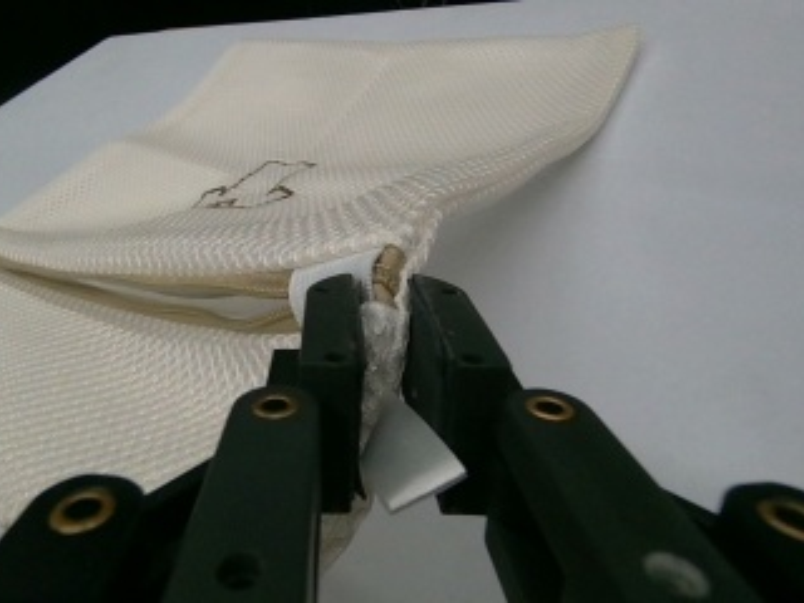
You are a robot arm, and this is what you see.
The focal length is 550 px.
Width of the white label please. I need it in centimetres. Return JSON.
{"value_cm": 1.3}
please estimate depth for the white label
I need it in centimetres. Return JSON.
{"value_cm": 7.8}
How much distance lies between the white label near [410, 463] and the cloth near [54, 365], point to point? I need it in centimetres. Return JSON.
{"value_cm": 15.7}
